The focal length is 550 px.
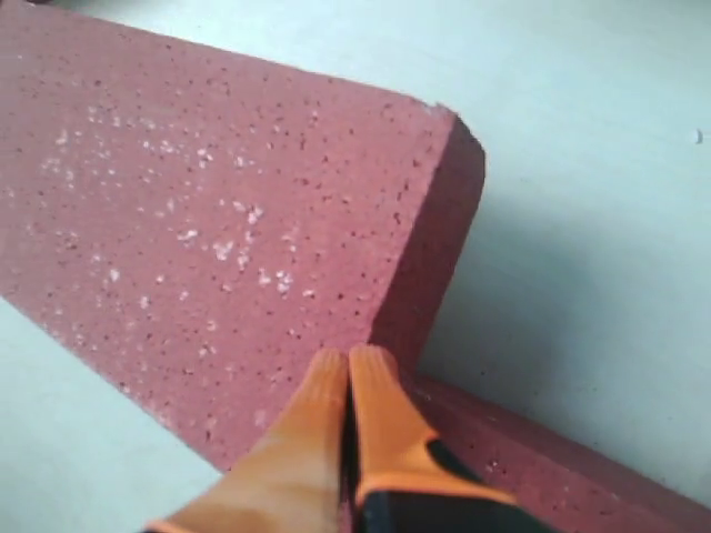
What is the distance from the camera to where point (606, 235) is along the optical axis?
0.715 ft

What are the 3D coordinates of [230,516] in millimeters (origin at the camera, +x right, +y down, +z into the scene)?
(-13, 30, 60)

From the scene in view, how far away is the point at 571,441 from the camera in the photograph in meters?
0.212

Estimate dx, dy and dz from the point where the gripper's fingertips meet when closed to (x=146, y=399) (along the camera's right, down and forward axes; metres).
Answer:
(-0.058, 0.012, 0.034)

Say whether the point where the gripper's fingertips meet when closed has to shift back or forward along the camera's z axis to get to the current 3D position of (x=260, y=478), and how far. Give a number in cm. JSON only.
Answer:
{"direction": "back", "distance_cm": 5.0}

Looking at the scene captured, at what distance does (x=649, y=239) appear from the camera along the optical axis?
213 mm

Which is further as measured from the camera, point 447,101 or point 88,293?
point 447,101

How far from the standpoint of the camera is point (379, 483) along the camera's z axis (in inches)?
2.72

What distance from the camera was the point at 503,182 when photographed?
0.231m

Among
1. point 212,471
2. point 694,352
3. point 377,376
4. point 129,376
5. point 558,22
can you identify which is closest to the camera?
point 377,376

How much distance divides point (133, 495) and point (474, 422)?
190mm

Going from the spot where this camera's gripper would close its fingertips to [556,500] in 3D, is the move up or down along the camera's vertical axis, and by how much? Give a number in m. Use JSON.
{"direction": "down", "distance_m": 0.049}

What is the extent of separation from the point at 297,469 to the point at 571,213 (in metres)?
0.182

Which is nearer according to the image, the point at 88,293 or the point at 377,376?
the point at 377,376

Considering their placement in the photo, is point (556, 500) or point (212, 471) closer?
point (556, 500)

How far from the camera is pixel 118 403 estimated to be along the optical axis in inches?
11.18

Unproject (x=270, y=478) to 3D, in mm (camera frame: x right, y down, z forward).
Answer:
(-11, 30, 70)

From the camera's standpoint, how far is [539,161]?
0.746 feet

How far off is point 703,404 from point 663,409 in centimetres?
1.4

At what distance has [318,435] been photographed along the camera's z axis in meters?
0.081

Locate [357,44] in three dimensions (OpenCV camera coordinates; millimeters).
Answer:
(2, -92, 255)

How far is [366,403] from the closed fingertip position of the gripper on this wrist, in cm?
2.9

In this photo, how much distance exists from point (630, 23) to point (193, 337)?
204mm

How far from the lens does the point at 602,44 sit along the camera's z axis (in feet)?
0.733

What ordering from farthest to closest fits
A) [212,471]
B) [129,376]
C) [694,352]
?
[212,471]
[694,352]
[129,376]

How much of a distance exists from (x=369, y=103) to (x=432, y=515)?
0.330ft
